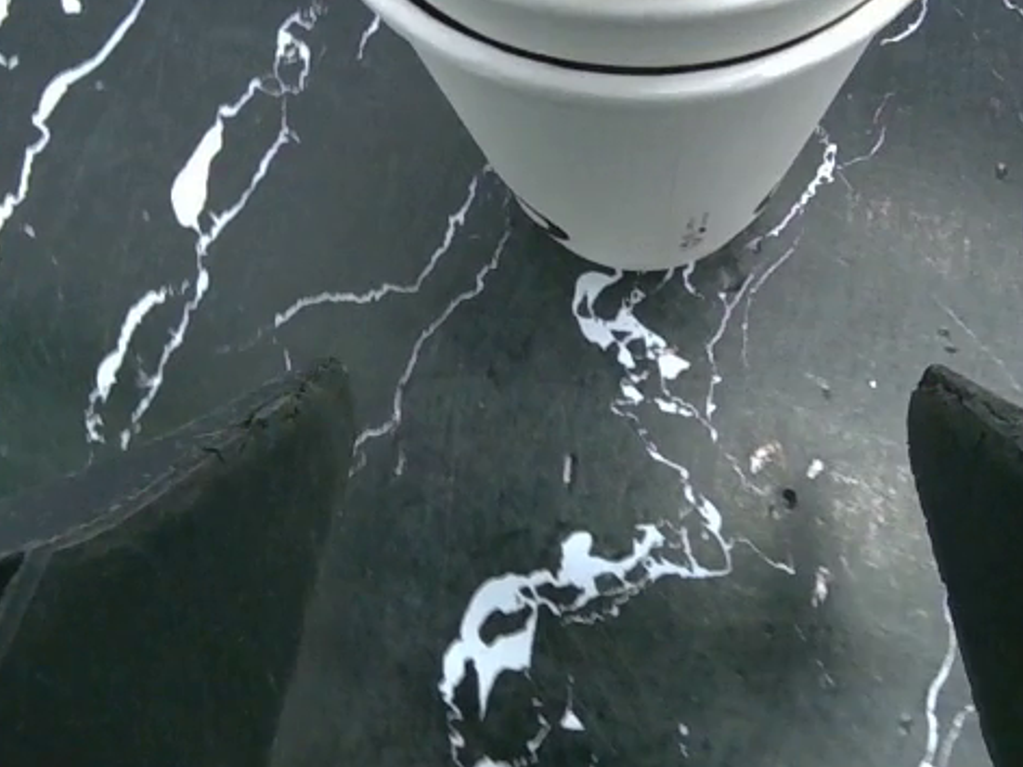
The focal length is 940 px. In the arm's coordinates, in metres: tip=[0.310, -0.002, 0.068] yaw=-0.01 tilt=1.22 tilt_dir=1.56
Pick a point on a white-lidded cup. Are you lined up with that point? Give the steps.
White-lidded cup: pixel (644, 159)
Spot straight below the gripper: (634, 443)
Gap right in the image ≈ 0.003 m
Gap up in the image ≈ 0.024 m
Image right, in the arm's axes = (cos(yaw), sin(yaw)) = (cos(-0.01), sin(-0.01)) = (1.000, -0.010)
Image up, in the arm's axes = (-sin(yaw), cos(yaw)) = (0.010, 1.000)
Move = gap right × image right + gap up × image up = 0.003 × (1.000, -0.010) + 0.024 × (0.010, 1.000) = (0.003, 0.024) m
Target = tip + move = (0.310, -0.002) + (0.003, 0.024) = (0.313, 0.022) m
Length of the move = √(0.003² + 0.024²) = 0.024 m
Lined up (within 0.02 m)? 0.024 ≥ 0.02, so no
